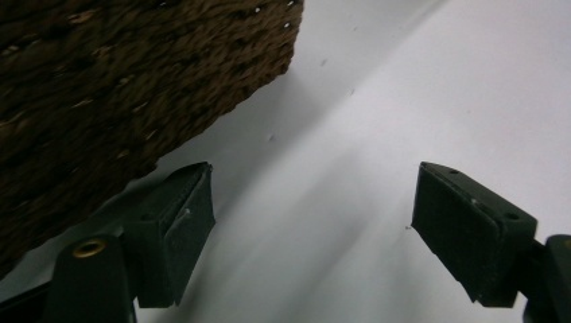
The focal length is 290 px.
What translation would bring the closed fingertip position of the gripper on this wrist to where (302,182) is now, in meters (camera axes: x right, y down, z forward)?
(-0.003, 0.002, 0.011)

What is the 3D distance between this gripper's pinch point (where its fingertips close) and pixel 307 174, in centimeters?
1.3

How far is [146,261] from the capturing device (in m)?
0.062

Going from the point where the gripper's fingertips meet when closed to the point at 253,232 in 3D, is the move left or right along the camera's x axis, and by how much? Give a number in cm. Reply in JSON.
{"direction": "left", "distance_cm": 2.3}

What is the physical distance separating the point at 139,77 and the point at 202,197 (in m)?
0.038

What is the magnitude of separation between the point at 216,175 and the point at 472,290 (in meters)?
0.092

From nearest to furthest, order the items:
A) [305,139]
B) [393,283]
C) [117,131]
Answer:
[117,131] < [393,283] < [305,139]

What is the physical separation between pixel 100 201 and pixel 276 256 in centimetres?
6.5

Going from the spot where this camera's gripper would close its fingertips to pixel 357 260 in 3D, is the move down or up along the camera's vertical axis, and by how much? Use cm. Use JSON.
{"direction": "down", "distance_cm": 3.2}

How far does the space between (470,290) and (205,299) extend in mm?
81

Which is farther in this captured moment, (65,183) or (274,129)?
(274,129)

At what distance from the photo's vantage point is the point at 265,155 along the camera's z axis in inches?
4.97

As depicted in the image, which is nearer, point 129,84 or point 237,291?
point 129,84

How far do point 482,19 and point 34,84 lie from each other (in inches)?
9.30

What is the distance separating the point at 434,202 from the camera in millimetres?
84

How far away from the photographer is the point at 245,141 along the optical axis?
0.418ft

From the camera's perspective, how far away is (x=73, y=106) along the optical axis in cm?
7.3

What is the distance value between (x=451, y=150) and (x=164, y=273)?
0.138 m

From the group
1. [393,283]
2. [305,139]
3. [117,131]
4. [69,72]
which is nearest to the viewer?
[69,72]

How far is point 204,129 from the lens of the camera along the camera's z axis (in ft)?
0.386

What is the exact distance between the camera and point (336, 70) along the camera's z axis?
15.2cm

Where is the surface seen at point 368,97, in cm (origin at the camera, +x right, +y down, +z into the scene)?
(4.3, -3.2, 14.8)

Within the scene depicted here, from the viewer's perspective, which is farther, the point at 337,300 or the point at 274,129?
the point at 274,129

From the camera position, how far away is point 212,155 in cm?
12.2

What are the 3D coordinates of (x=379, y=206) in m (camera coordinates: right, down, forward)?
(0.040, 0.020, 0.125)

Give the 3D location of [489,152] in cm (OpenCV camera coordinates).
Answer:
(10.3, -0.4, 14.5)

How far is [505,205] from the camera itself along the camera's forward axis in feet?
0.226
